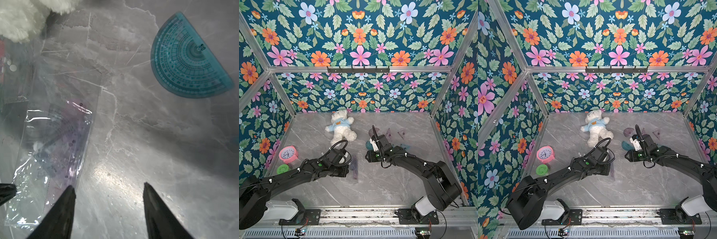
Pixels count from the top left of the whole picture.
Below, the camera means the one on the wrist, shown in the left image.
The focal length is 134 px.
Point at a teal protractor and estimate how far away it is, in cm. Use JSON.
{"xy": [191, 60], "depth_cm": 14.8}
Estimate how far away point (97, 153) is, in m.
0.192
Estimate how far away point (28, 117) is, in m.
0.262
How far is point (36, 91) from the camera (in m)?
0.256
